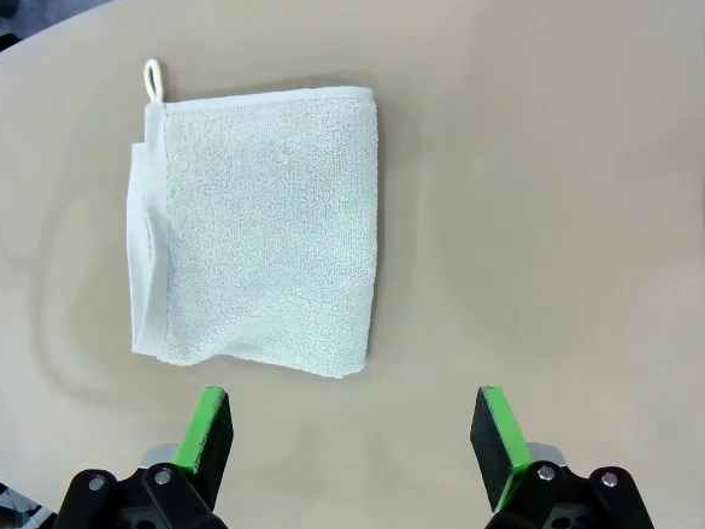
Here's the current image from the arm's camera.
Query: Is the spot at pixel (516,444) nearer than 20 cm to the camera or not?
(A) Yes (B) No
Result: (A)
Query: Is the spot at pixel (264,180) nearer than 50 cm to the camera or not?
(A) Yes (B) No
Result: (A)
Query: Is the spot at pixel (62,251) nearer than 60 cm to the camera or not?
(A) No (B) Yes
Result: (B)
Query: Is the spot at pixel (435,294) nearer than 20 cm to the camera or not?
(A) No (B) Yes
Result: (A)
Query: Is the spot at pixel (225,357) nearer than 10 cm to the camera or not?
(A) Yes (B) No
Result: (B)
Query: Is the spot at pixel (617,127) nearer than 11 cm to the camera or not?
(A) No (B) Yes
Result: (A)
